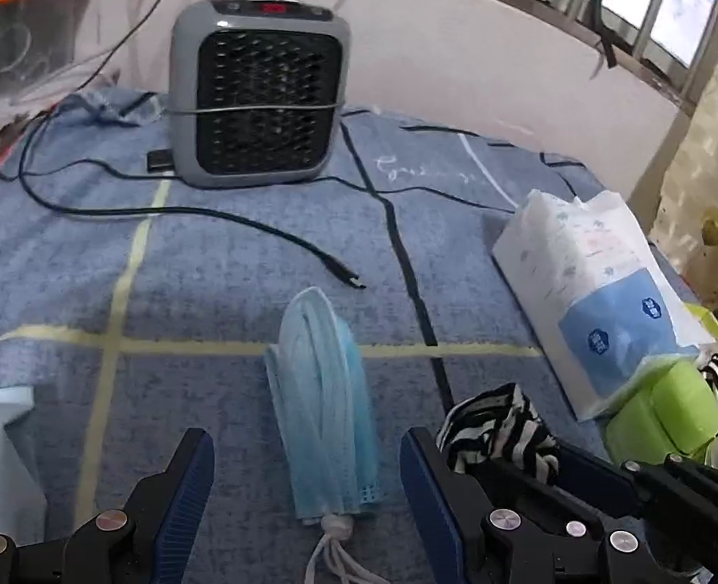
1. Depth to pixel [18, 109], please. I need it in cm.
The z-distance from the camera to pixel [18, 109] is 29.7 centimeters.
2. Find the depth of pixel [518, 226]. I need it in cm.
From the viewpoint of this photo, pixel [518, 226] is 26.8 centimeters away.
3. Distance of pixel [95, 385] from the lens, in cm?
The camera sees pixel [95, 385] at a depth of 14.9 centimeters.
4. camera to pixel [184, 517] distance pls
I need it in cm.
Pixel [184, 517] sits 7.8 centimeters from the camera.
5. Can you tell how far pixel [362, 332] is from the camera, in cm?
Pixel [362, 332] has a depth from the camera of 21.1 centimeters.
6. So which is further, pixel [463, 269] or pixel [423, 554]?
Of pixel [463, 269] and pixel [423, 554], the one sitting further away is pixel [463, 269].
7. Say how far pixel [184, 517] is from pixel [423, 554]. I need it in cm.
Pixel [423, 554] lies at a distance from pixel [184, 517] of about 10.2 centimeters.
